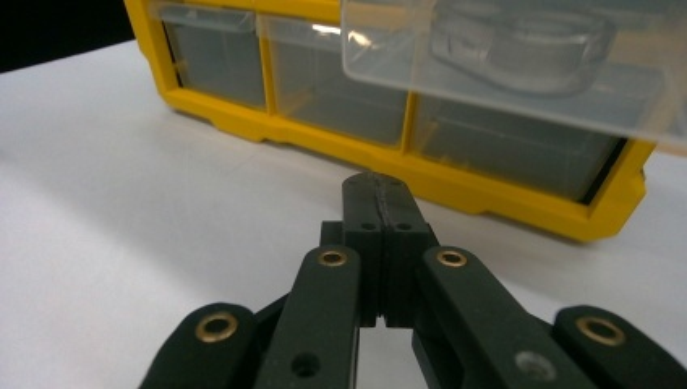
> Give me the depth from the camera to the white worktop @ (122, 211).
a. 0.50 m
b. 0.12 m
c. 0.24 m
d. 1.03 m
c. 0.24 m
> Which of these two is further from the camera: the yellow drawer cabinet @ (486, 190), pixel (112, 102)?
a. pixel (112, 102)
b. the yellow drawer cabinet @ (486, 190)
a. pixel (112, 102)
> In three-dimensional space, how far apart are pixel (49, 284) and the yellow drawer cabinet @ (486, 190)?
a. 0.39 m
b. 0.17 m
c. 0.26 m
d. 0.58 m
c. 0.26 m
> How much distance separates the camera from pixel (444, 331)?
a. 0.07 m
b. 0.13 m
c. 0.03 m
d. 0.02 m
a. 0.07 m
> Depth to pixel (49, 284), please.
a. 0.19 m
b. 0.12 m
a. 0.19 m
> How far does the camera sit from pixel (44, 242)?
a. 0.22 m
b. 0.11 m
a. 0.22 m
